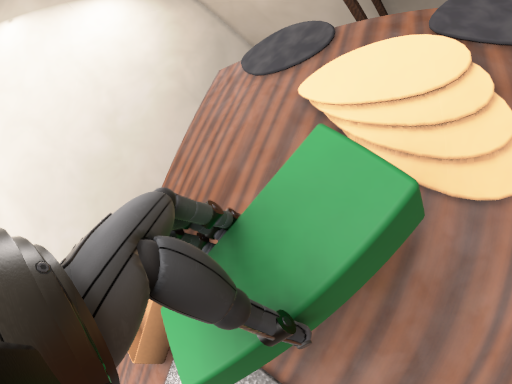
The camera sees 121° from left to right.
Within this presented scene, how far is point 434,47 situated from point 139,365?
73.0cm

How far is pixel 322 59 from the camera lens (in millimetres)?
349

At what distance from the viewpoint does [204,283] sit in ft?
0.253

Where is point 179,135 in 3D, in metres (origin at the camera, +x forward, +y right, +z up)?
(1.613, -0.535, 0.395)

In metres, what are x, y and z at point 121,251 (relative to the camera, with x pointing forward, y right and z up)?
(0.064, -0.040, -0.018)

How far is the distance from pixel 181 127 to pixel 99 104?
0.599 meters

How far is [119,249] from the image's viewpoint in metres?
0.064

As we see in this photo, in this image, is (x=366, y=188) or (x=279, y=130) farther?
(x=279, y=130)

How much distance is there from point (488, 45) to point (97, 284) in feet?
1.273

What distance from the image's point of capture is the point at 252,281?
134 mm

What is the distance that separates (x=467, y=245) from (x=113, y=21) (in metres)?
1.882

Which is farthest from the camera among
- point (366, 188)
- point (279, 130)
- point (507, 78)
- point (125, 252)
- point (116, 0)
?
point (116, 0)

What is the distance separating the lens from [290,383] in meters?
0.194

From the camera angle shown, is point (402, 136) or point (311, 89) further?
point (311, 89)

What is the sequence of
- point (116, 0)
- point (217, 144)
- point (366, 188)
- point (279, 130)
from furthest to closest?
point (116, 0), point (217, 144), point (279, 130), point (366, 188)

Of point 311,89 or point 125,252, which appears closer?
point 125,252

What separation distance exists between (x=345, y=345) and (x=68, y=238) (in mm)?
1613

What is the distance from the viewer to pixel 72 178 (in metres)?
1.174

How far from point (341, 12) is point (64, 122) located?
6.047ft

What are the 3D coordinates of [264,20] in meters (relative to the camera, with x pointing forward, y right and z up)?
(1.523, 0.064, 1.295)

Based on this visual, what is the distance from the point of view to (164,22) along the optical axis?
4.451 feet

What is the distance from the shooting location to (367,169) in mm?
114

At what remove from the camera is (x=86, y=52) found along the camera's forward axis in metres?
1.074
